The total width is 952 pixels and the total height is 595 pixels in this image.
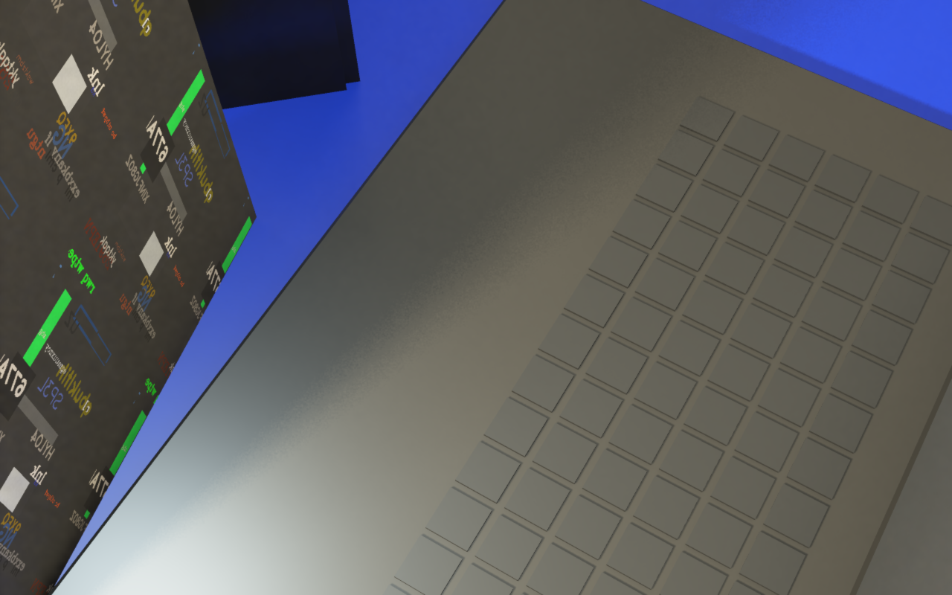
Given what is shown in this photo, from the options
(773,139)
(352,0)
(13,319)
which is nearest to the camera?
(13,319)

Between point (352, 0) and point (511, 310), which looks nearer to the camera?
point (511, 310)

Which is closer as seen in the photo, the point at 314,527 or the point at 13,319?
the point at 13,319

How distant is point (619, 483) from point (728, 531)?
0.126 ft

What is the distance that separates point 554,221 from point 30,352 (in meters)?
0.20

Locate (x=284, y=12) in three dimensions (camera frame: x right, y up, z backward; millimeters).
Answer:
(-72, 108, -456)

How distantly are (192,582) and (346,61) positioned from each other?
0.714 ft

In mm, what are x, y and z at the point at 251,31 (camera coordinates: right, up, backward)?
(-86, 102, -462)

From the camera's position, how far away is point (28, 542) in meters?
0.37

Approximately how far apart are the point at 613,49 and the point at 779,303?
131 millimetres

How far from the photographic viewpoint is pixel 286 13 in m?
0.46

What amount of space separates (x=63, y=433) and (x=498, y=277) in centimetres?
16.0

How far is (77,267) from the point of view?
352 millimetres

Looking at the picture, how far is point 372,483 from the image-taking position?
405 mm

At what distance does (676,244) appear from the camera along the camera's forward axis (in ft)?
1.47

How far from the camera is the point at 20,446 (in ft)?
1.15

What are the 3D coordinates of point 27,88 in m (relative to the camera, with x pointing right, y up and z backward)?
(-0.112, 0.052, -0.301)

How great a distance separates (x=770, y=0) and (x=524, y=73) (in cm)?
11.9

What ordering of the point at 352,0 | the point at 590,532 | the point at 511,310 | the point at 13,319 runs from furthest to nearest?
1. the point at 352,0
2. the point at 511,310
3. the point at 590,532
4. the point at 13,319

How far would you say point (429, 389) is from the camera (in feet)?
1.38

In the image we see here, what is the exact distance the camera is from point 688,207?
17.92 inches

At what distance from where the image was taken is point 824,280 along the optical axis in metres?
0.44
